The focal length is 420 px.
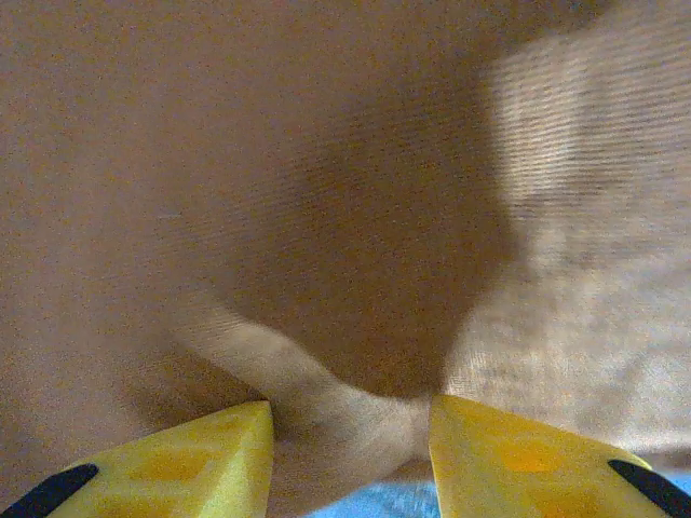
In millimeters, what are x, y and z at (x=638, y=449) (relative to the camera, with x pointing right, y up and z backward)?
(63, -41, -89)

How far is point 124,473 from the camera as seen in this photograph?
0.06 metres

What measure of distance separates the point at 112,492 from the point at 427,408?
0.207 feet

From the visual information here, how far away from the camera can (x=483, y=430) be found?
2.90 inches

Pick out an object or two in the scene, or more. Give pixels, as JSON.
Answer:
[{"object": "trousers", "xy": [325, 162]}]

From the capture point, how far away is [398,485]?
10.6 centimetres

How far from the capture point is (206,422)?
0.260 feet

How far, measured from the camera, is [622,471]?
0.198ft

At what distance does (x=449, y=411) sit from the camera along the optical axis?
0.266 feet

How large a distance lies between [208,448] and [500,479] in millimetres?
46

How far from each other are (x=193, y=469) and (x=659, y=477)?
0.07 m

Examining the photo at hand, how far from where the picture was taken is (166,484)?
0.06m

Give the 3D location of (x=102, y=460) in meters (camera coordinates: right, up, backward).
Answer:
(-0.039, -0.032, -0.066)

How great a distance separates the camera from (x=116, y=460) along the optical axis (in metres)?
0.07

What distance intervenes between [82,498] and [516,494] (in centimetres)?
5.9
